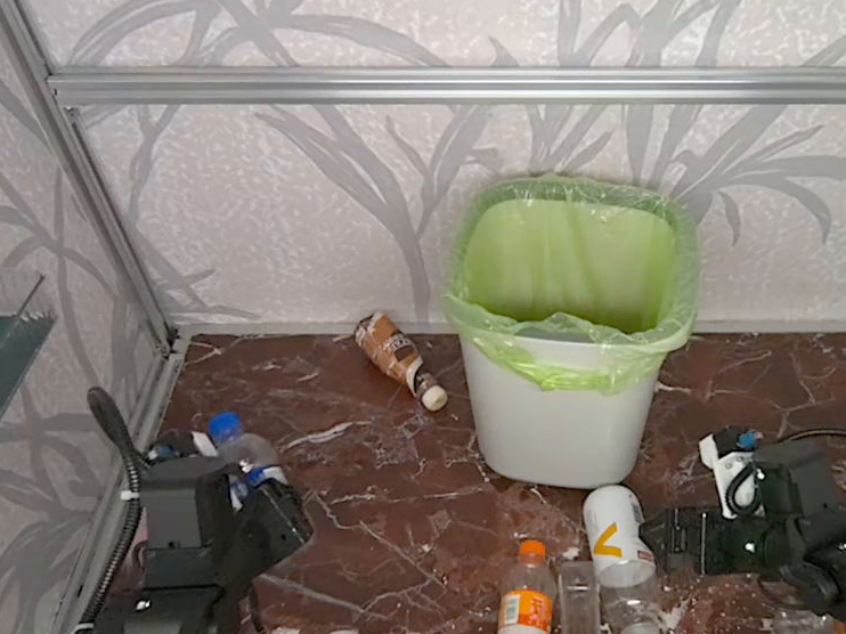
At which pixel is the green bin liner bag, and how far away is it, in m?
(582, 285), 1.063 m
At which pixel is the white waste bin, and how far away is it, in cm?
(529, 429), 97.5 cm
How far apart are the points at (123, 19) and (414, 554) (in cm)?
68.6
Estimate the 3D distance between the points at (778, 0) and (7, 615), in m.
1.087
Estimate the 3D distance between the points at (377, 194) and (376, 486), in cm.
38.3
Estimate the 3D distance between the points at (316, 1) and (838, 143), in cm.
65.1
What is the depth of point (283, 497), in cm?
76.1
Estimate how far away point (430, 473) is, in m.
1.083
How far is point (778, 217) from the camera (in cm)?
114.9
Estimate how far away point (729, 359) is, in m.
1.217
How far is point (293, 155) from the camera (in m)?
1.063
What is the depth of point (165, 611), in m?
0.571
